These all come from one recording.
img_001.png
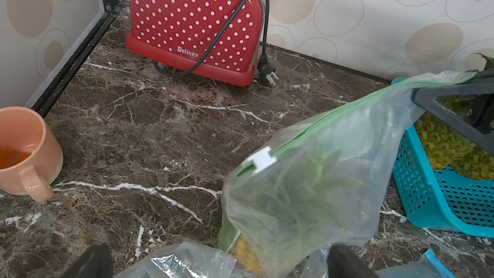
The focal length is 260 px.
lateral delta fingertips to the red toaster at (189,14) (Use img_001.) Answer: Left by 4.6 cm
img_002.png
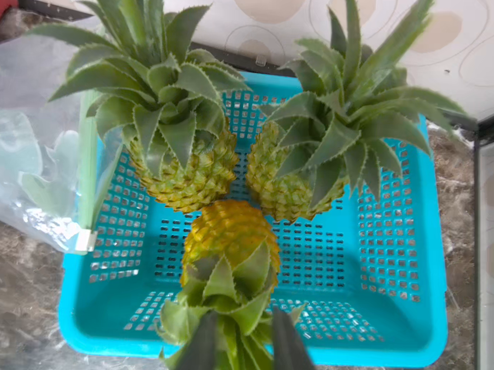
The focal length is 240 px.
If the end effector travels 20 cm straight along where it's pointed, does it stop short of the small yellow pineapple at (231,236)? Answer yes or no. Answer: No
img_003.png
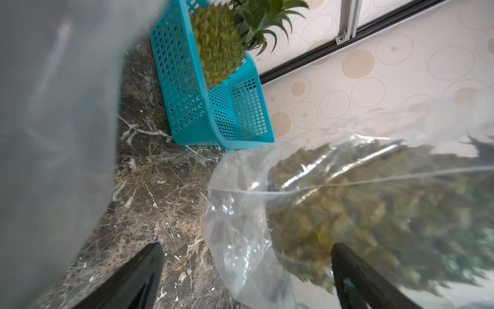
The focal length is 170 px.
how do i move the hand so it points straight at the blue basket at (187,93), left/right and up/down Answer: Left by 8.3 cm, up by 4.8 cm
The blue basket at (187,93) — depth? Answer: 25.0 cm
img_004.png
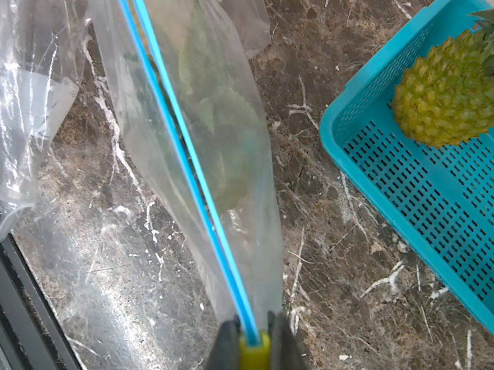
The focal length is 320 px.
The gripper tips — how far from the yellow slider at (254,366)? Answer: 1.2 cm
